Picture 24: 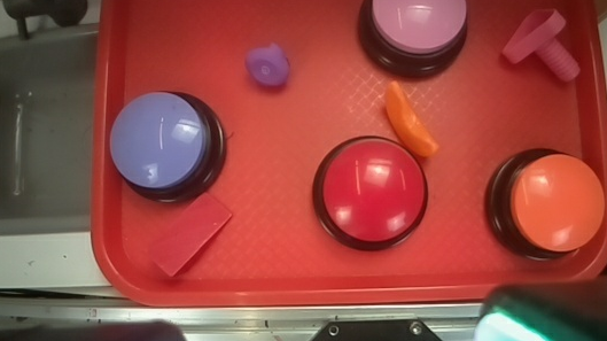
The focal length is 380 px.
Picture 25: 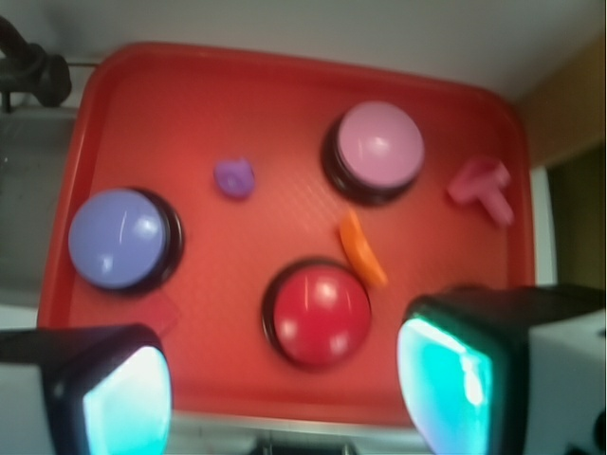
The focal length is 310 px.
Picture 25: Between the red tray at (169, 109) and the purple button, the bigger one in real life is the red tray.
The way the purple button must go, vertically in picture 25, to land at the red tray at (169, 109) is up.
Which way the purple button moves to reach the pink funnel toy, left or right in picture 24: right.
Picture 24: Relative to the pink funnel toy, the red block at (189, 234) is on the left in the image.
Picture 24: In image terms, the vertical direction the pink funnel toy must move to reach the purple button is down.
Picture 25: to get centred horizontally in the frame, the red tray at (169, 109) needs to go right.
